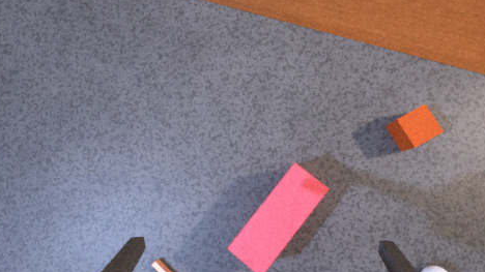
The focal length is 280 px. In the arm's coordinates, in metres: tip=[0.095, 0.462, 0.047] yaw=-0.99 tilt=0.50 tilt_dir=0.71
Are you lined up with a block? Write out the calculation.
Block: at (278, 219)
Going straight down, the gripper lands at: (272, 218)
Offset right in the picture ~ 0.005 m
Offset up in the picture ~ -0.001 m
Picture right, in the arm's axes = (cos(yaw), sin(yaw)) = (cos(-0.99), sin(-0.99)) = (0.549, -0.836)
Picture up, in the arm's axes = (-sin(yaw), cos(yaw)) = (0.836, 0.549)
Move = offset right * picture right + offset up * picture up = 0.005 * (0.549, -0.836) + (-0.001) * (0.836, 0.549) = (0.002, -0.005) m
Target = tip + move = (0.095, 0.462) + (0.002, -0.005) = (0.097, 0.457) m
Length of the move = sqrt(0.002**2 + (-0.005)**2) = 0.005 m
Lined up (within 0.02 m)? 0.005 < 0.02, so yes
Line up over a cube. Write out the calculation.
Cube: at (414, 128)
Going straight down, the gripper lands at: (272, 218)
Offset right in the picture ~ 0.122 m
Offset up in the picture ~ 0.077 m
Picture right, in the arm's axes = (cos(yaw), sin(yaw)) = (cos(-0.99), sin(-0.99)) = (0.549, -0.836)
Picture up, in the arm's axes = (-sin(yaw), cos(yaw)) = (0.836, 0.549)
Move = offset right * picture right + offset up * picture up = 0.122 * (0.549, -0.836) + 0.077 * (0.836, 0.549) = (0.131, -0.060) m
Target = tip + move = (0.095, 0.462) + (0.131, -0.060) = (0.226, 0.402) m
Length of the move = sqrt(0.131**2 + (-0.060)**2) = 0.144 m
Lined up already (within 0.02 m)? 0.144 >= 0.02, so no
